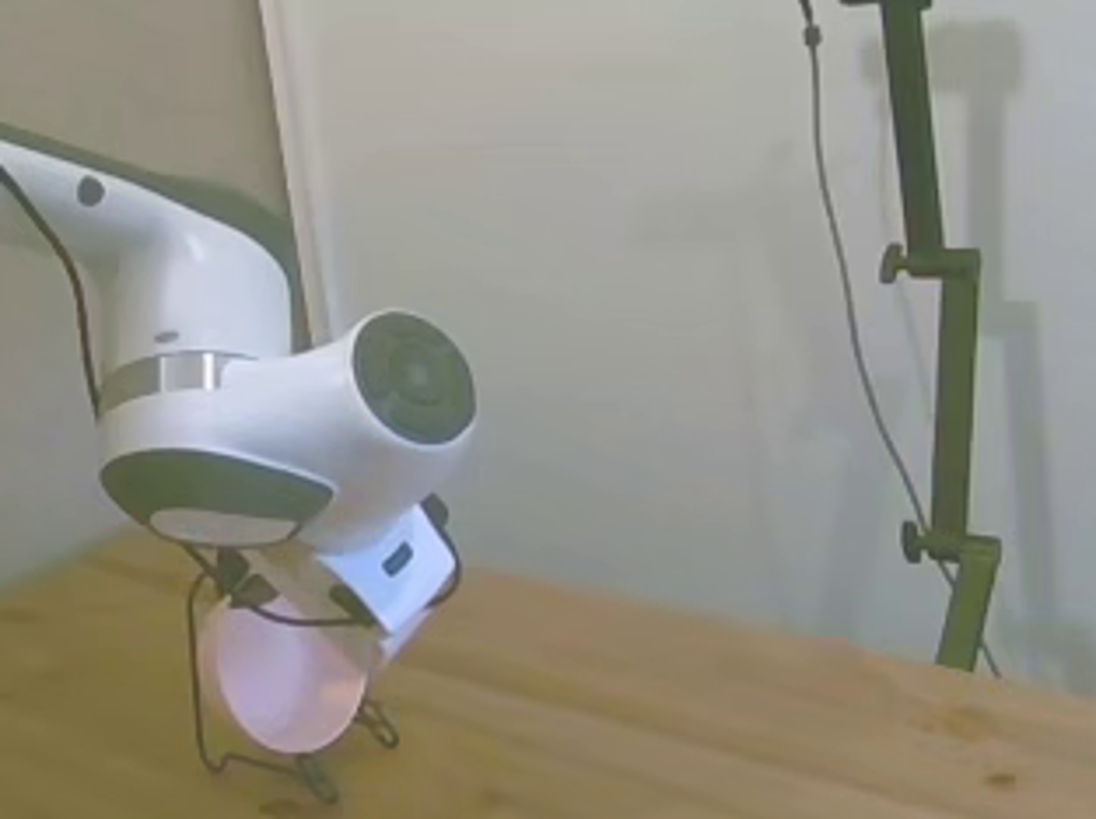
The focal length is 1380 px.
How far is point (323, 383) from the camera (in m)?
0.631
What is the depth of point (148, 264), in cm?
66.7
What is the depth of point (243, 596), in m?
0.894
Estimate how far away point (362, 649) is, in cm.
80.9
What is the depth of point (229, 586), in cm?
89.8
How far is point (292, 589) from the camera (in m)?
0.824
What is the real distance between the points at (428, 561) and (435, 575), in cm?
0.9
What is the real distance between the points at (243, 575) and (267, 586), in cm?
2.3
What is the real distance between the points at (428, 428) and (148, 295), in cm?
15.0
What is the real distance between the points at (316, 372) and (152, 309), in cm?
8.8
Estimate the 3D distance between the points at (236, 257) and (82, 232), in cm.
7.4
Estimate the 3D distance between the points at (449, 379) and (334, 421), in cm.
6.1
